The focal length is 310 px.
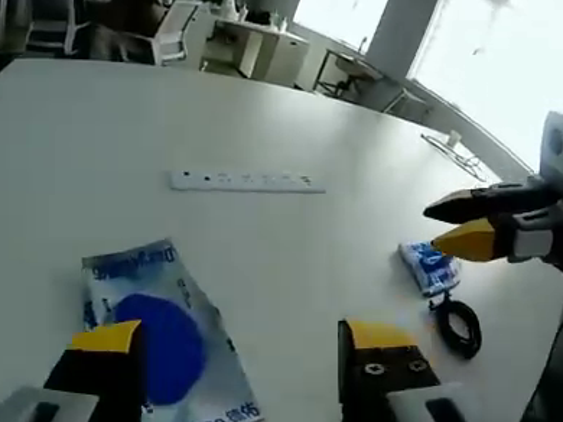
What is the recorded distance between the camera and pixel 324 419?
0.248m

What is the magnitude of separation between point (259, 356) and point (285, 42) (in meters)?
3.433

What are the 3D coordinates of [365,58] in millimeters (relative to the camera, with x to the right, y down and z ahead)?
(983, -1653, 2977)

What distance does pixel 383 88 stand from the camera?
1.603 meters

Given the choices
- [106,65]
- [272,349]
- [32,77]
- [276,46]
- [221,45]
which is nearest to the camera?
[272,349]

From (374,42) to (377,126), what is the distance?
2351 mm

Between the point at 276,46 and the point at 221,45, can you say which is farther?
the point at 221,45

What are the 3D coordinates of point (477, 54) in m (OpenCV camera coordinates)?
(1.750, -1.284, 1.965)

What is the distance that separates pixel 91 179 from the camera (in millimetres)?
367

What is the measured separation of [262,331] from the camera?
30.5 cm

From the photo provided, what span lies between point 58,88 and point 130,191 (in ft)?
1.371

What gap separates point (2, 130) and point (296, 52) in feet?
11.047

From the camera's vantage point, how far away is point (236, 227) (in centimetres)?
41.3

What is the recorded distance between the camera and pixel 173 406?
0.673ft

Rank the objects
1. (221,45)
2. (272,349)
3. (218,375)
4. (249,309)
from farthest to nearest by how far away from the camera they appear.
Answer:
(221,45) → (249,309) → (272,349) → (218,375)

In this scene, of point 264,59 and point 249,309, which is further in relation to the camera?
point 264,59

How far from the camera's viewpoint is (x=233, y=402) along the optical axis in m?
0.227

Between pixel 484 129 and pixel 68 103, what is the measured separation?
265.3 cm

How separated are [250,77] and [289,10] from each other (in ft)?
5.304

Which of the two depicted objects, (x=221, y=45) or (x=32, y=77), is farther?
(x=221, y=45)

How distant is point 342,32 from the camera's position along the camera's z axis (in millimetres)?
3301

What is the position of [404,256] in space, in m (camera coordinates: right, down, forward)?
(0.216, 0.080, 0.495)

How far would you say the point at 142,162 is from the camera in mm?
439
